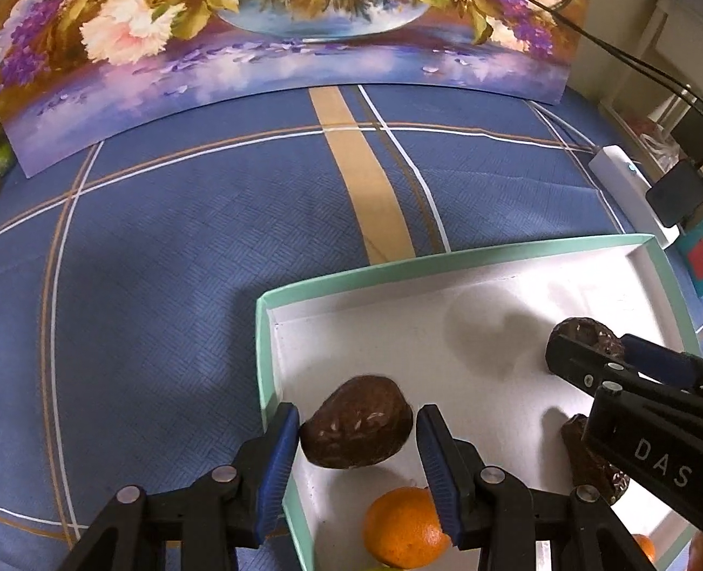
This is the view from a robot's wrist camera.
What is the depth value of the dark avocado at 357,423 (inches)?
4.1
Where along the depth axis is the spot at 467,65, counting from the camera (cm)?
25.4
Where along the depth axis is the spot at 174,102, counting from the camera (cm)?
21.7
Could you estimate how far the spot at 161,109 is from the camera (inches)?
8.5
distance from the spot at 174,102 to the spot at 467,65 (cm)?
26.2
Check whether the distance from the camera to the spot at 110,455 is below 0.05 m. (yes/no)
No.
